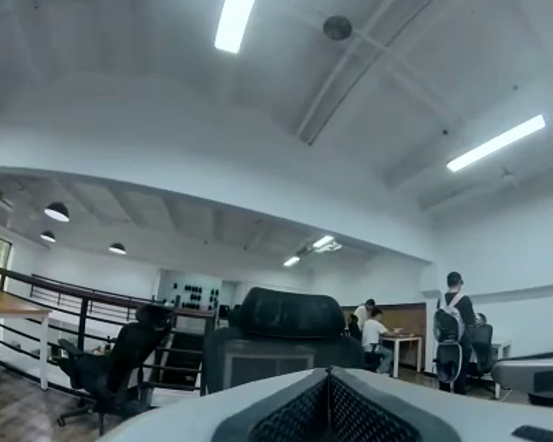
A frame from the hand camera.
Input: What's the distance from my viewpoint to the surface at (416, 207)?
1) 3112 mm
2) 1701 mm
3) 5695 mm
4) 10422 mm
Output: 1
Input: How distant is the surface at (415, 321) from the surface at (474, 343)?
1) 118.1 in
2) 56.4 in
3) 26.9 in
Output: 2
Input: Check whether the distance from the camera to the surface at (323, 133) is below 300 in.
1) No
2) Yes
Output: 2
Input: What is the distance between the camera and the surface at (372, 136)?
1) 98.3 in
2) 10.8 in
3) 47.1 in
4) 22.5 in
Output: 1
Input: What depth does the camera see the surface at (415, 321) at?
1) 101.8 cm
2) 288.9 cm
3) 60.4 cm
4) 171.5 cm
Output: 2
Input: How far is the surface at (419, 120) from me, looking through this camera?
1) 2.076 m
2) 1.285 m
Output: 1
